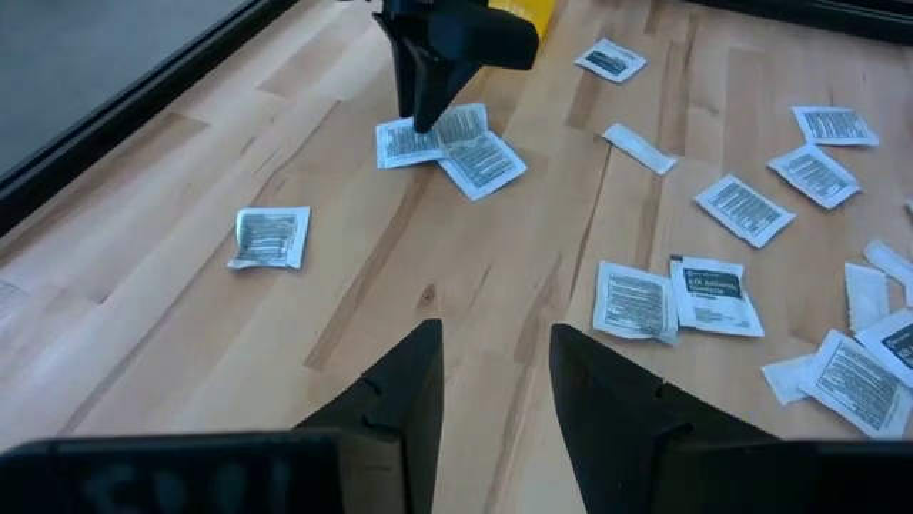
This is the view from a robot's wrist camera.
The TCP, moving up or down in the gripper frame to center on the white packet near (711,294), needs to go 6.5 cm down.
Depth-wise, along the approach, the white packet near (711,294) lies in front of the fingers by 17.2 cm.
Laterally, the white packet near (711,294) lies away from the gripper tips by 14.9 cm right.
